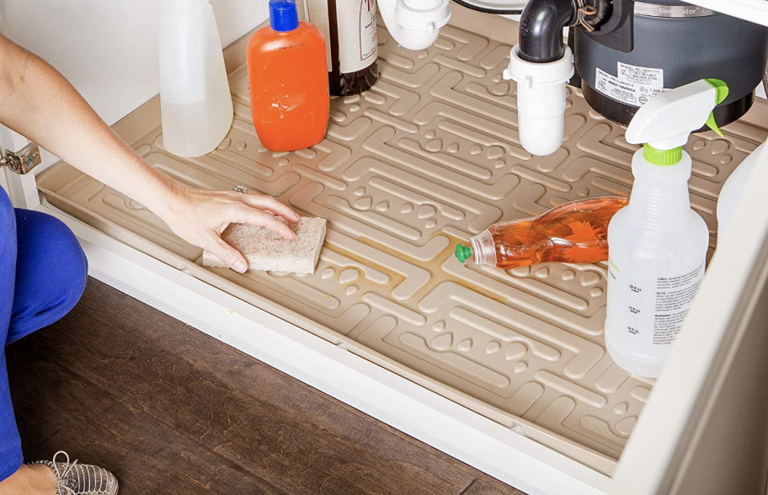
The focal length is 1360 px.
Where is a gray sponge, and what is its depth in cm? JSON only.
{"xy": [275, 247], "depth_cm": 147.1}
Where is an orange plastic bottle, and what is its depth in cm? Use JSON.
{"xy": [548, 236], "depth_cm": 146.4}
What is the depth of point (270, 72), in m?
1.545
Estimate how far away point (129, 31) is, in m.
1.638
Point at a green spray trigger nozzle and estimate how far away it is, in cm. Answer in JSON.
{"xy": [718, 100], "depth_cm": 104.6}
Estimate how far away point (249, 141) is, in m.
1.649
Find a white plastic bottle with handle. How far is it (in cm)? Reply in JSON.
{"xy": [658, 231], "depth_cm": 121.0}
